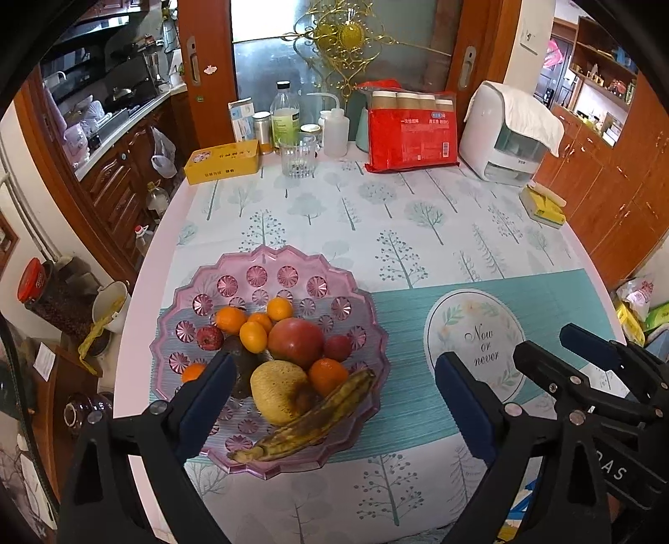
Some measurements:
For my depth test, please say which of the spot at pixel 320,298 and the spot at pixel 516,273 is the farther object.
the spot at pixel 516,273

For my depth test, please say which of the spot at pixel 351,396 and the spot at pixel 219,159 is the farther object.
the spot at pixel 219,159

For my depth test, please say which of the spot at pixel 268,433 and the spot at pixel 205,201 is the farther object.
the spot at pixel 205,201

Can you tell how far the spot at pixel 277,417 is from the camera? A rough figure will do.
222 millimetres

